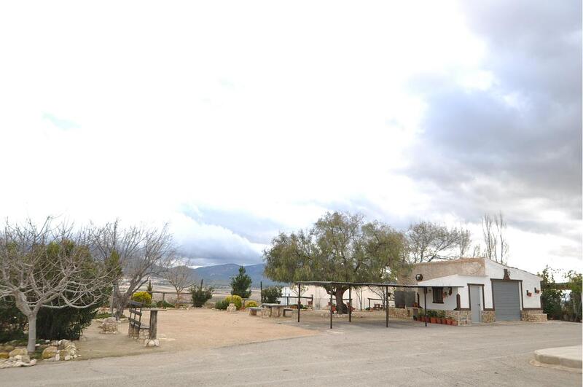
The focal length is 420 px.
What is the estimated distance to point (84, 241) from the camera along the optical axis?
15.3 metres

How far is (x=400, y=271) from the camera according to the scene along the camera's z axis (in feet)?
83.2

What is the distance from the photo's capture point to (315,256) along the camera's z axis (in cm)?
2556

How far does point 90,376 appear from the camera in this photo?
8.53m

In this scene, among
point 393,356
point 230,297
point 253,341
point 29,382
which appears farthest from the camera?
point 230,297

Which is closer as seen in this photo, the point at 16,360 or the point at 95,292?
the point at 16,360

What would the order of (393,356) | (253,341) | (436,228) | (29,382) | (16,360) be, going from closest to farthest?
(29,382) < (16,360) < (393,356) < (253,341) < (436,228)

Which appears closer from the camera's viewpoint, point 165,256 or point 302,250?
point 302,250

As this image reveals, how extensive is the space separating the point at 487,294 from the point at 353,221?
8772 mm

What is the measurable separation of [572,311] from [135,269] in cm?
2754

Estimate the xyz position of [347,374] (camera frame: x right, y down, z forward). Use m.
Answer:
(1.20, 3.84, 9.01)

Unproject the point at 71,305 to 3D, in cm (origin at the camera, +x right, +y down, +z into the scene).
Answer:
(-561, 287, 1083)

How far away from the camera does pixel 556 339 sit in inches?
629

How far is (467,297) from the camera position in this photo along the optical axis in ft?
77.1

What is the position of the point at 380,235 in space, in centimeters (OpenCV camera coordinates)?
(529, 251, 2514)

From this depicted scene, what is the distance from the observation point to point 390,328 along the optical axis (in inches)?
764

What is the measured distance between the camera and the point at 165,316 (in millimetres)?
23203

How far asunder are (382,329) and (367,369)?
9606 millimetres

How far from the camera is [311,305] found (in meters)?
36.3

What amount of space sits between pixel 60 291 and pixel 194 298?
23.3 metres

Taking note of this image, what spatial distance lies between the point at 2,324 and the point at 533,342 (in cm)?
1708

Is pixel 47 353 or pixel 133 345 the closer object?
pixel 47 353

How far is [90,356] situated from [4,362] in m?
1.82
